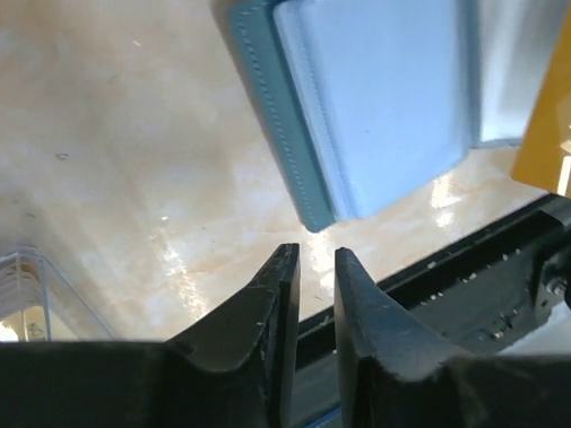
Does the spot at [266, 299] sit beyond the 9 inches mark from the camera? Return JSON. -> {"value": false}
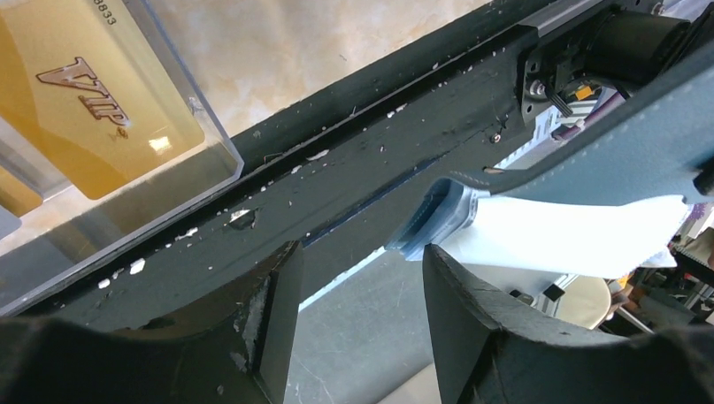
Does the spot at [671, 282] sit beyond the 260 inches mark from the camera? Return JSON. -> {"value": false}
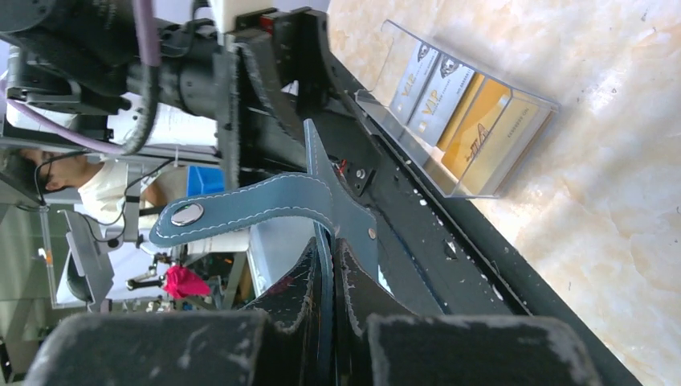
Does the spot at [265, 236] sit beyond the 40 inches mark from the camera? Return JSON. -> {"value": false}
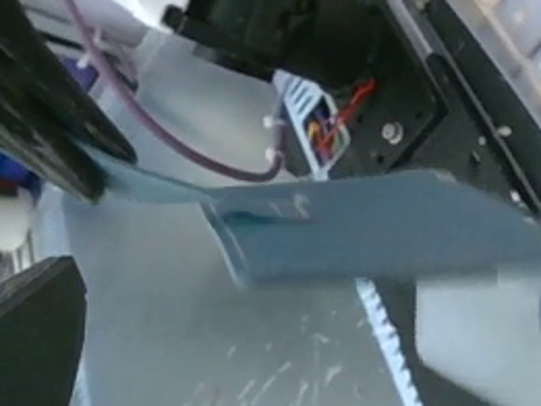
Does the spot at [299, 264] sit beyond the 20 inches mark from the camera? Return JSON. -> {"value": false}
